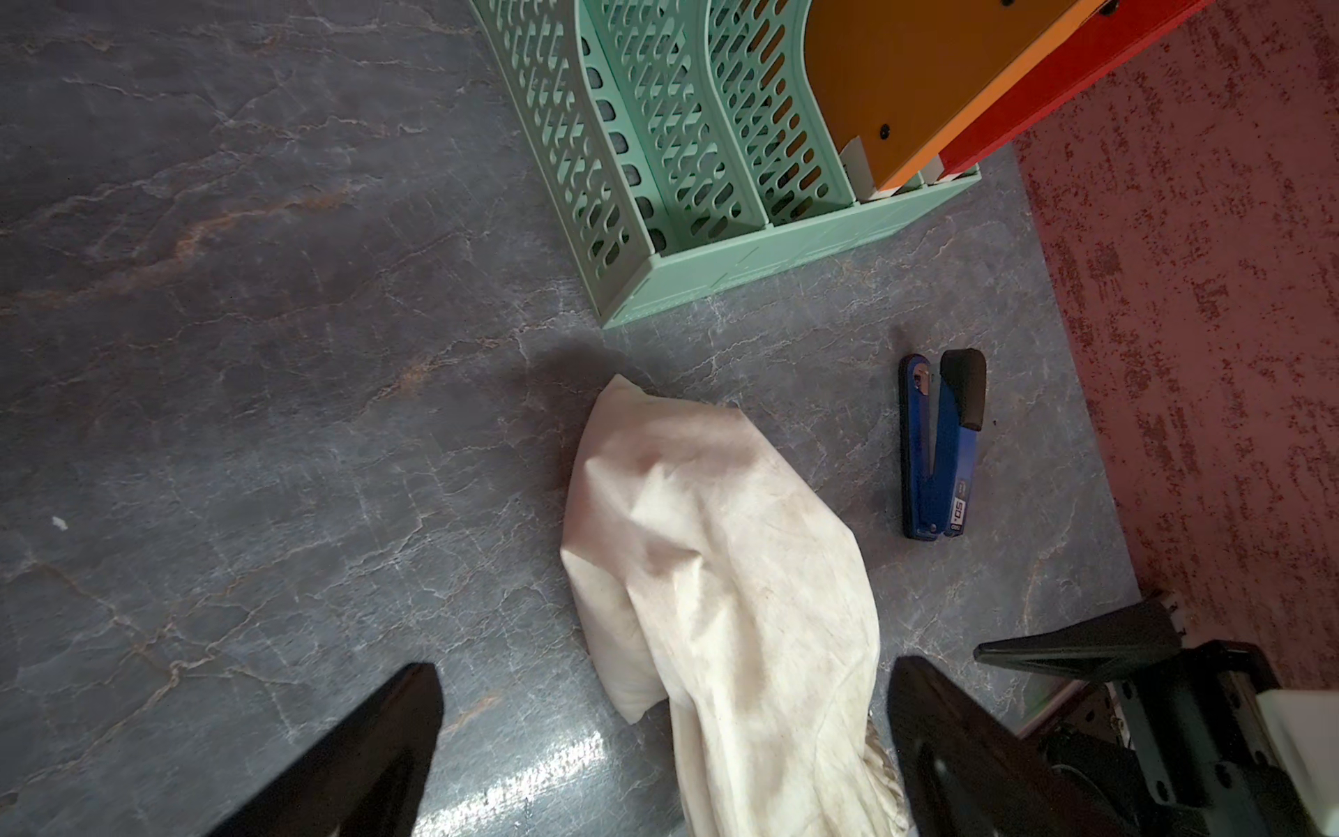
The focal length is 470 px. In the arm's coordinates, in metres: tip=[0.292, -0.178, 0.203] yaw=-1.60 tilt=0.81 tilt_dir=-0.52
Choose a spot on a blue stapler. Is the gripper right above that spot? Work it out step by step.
Blue stapler: pixel (936, 480)
Where the gripper would land: (515, 585)
Error right in the image ≈ 0.327 m
Error up in the image ≈ 0.063 m
Image right, in the arm's axes = (cos(yaw), sin(yaw)) = (cos(-1.60), sin(-1.60)) = (-0.029, -1.000)
Image up, in the arm's axes = (-sin(yaw), cos(yaw)) = (1.000, -0.029)
Move = error right × image right + error up × image up = 0.327 × (-0.029, -1.000) + 0.063 × (1.000, -0.029) = (0.054, -0.329) m
Target = tip + move = (0.292, -0.178) + (0.054, -0.329) = (0.346, -0.507) m
Distance to move = √(0.054² + (-0.329)²) = 0.333 m
Lined up (within 0.02 m)? 0.333 ≥ 0.02, so no
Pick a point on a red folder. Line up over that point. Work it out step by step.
Red folder: pixel (1123, 33)
Where the gripper would land: (515, 585)
Error right in the image ≈ 0.264 m
Error up in the image ≈ 0.268 m
Image right, in the arm's axes = (cos(yaw), sin(yaw)) = (cos(-1.60), sin(-1.60)) = (-0.029, -1.000)
Image up, in the arm's axes = (-sin(yaw), cos(yaw)) = (1.000, -0.029)
Move = error right × image right + error up × image up = 0.264 × (-0.029, -1.000) + 0.268 × (1.000, -0.029) = (0.260, -0.272) m
Target = tip + move = (0.292, -0.178) + (0.260, -0.272) = (0.552, -0.450) m
Distance to move = √(0.260² + (-0.272)²) = 0.376 m
Lined up before the move (within 0.02 m)? 0.376 ≥ 0.02, so no
